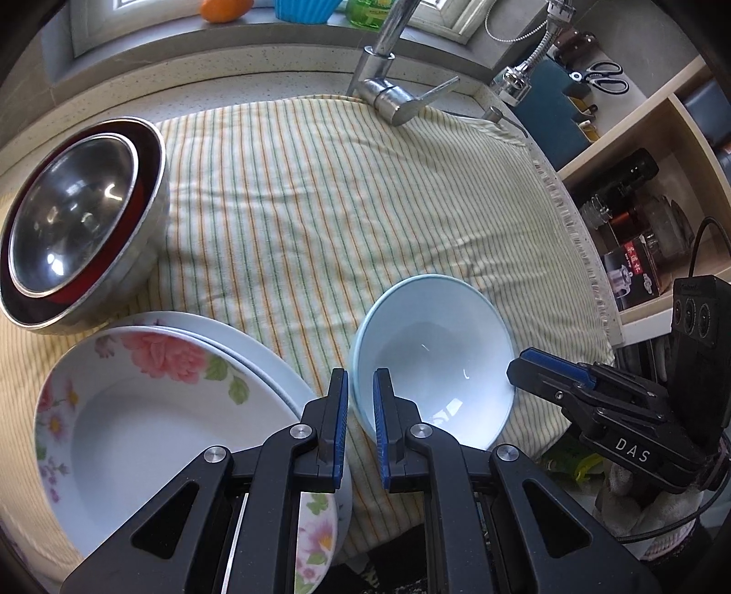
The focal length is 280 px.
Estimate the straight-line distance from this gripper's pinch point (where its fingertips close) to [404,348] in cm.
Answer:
4.6

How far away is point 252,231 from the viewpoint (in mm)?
184

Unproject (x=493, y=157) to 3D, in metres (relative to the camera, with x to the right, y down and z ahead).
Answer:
(0.186, -0.204, 0.323)

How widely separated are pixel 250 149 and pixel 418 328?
205 mm

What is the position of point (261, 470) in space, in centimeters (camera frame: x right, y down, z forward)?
(-2.6, 4.4, 6.1)

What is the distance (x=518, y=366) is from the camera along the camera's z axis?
146 mm

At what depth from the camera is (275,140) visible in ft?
0.718

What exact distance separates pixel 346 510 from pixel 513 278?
262 millimetres

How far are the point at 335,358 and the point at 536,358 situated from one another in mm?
136

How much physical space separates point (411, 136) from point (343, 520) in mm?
357

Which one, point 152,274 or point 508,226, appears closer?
point 152,274

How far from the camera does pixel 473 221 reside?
0.268 metres

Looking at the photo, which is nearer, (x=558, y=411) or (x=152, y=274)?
(x=152, y=274)

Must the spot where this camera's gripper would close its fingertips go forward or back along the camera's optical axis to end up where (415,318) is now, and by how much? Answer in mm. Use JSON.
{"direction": "forward", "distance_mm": 34}

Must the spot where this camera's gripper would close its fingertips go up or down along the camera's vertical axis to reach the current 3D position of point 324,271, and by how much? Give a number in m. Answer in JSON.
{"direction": "up", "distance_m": 0.058}

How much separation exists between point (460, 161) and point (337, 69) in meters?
0.260

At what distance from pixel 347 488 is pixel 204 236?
187mm

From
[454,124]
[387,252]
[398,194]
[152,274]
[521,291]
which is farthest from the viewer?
[454,124]

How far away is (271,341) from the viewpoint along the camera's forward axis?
6.68 inches

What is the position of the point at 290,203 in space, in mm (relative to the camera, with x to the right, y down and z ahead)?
(-54, -77, 202)

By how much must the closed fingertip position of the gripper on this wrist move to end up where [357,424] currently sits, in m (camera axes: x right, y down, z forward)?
(-0.002, 0.045, 0.044)

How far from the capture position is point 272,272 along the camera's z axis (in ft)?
0.599

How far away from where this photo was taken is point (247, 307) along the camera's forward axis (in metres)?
0.171

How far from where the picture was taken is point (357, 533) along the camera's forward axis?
0.150 metres

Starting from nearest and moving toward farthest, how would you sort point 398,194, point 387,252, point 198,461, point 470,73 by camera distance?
point 198,461 < point 387,252 < point 398,194 < point 470,73

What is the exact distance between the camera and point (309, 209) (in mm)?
206

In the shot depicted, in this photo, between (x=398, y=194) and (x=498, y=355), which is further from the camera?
(x=398, y=194)
